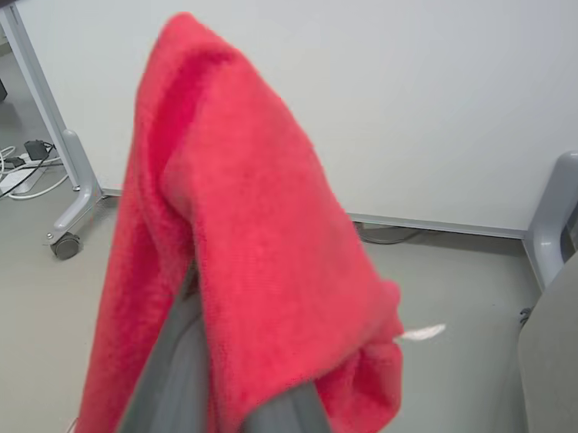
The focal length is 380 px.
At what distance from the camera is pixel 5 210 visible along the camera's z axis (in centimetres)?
96.9

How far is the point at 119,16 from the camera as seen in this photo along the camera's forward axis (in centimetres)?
60.8

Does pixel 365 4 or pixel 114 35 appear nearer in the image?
pixel 365 4

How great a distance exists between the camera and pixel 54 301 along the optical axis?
703 mm

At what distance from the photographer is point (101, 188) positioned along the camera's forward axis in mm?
888

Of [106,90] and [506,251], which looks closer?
[106,90]

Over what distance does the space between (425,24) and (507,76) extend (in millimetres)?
136

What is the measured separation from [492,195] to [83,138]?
82.4cm

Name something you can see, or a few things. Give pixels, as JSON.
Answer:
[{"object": "cloth", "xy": [246, 242]}]

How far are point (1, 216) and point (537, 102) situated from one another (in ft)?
4.008

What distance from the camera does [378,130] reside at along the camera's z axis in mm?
648

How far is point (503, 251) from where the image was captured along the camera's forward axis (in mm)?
785

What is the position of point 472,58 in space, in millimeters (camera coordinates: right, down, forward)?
(248, -217, 556)

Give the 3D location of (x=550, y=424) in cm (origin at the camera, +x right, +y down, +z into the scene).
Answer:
(24.0, 19.3, 37.0)

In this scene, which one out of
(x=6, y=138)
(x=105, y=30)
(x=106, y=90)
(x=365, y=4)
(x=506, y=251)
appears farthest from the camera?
(x=6, y=138)

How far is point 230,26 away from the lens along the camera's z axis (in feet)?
1.926

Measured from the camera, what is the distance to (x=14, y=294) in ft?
2.357

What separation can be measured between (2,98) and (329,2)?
2.012 meters
